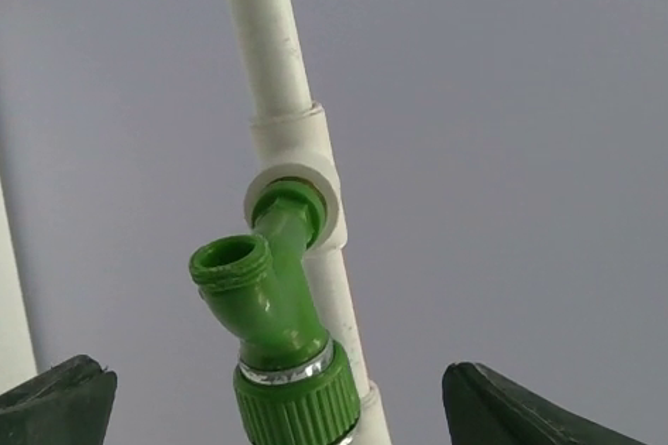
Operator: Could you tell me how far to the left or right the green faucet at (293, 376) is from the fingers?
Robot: Right 0.4 cm.
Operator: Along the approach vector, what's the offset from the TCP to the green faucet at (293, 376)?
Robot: 1.1 cm.
